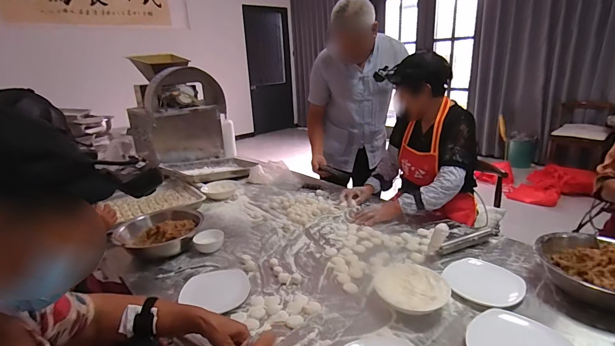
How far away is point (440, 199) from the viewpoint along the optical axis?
3.864ft

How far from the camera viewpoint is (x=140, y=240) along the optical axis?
114.8 cm

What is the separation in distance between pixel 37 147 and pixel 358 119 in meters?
1.36

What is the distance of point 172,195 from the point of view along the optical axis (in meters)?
1.46

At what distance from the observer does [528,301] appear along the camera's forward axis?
31.75 inches

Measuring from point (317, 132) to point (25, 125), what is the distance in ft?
4.44

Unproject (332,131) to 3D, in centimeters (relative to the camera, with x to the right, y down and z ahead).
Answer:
(12.1, -20.3, 167.8)

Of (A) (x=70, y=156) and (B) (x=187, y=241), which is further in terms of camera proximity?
(B) (x=187, y=241)

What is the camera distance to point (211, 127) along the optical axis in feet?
6.25

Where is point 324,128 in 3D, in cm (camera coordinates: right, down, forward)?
(8.3, -21.7, 167.6)

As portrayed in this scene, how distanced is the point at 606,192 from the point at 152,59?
6.971 feet

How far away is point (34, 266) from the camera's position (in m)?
0.38

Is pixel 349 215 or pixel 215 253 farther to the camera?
pixel 349 215

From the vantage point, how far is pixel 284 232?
1.20 metres

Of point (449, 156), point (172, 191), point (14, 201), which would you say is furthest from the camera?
point (172, 191)

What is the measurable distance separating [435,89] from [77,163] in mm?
1194

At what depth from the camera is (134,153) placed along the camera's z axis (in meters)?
2.12

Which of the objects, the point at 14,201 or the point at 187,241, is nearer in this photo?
the point at 14,201

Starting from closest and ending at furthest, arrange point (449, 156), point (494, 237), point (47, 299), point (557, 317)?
point (47, 299) < point (557, 317) < point (494, 237) < point (449, 156)

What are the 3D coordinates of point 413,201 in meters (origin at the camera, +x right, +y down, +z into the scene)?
(0.372, 0.101, 1.193)

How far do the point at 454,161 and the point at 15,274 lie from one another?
1.17 m

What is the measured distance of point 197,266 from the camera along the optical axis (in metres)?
1.03

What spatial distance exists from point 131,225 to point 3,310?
0.88m
